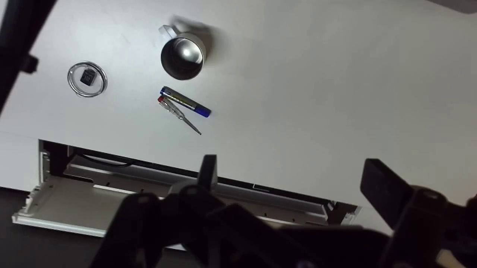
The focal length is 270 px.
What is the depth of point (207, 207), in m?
0.10
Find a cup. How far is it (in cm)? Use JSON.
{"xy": [183, 53], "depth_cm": 61.3}
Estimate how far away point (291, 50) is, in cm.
64.1
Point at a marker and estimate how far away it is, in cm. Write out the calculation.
Location: (168, 91)
Edge pixels: (161, 89), (209, 114)
Size in pixels = √((209 - 161)² + (114 - 89)²) = 54 px
True size ≈ 12.9 cm
Depth = focal length × true size / size in pixels = 270 × 12.9 / 54 = 64.5 cm
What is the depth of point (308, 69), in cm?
66.5
